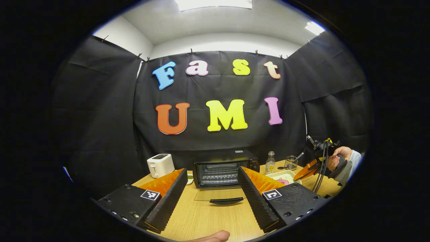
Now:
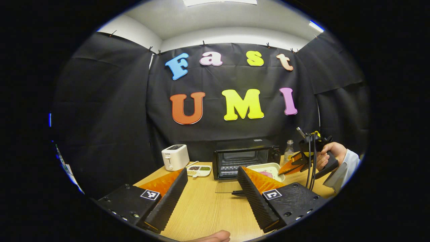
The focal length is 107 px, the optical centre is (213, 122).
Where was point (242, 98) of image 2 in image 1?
[226, 108]
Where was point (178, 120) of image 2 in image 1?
[164, 130]
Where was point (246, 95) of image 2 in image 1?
[230, 106]
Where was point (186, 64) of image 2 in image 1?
[172, 73]
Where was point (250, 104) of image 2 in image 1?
[233, 115]
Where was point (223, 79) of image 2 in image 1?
[207, 89]
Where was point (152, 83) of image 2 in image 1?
[139, 92]
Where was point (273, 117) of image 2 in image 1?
[256, 127]
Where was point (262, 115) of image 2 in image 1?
[245, 126]
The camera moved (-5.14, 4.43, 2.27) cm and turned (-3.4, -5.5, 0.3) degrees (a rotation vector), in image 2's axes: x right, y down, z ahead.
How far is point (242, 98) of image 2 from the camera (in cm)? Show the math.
Match in image 1: (226, 108)
Lens distortion: too large to triangulate
Depth by eye ≈ 84.8 cm
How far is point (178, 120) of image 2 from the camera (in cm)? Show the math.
Match in image 1: (164, 130)
Lens distortion: small
With the camera's turn undone = (164, 130) rotated by (3.4, 5.5, -0.3) degrees = (176, 124)
Shift in y = 124 − 120 = 4 px, too small to triangulate
Depth by eye ≈ 85.2 cm
